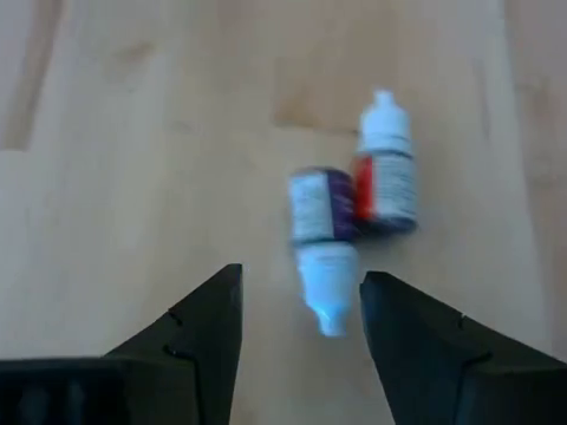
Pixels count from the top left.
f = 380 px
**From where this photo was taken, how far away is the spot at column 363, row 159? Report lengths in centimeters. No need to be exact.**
12 centimeters

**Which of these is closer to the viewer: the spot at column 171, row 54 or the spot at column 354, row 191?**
the spot at column 354, row 191

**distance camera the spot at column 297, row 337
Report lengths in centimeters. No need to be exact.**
12 centimeters

